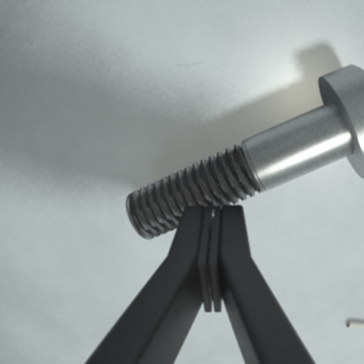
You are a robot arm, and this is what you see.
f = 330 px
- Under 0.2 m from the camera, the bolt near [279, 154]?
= Yes.
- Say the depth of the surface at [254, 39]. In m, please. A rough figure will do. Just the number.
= 0.11
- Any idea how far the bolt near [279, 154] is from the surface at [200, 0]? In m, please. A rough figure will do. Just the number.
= 0.06
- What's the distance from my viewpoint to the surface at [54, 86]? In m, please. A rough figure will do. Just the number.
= 0.13
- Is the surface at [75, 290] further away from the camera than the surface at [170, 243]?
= Yes.
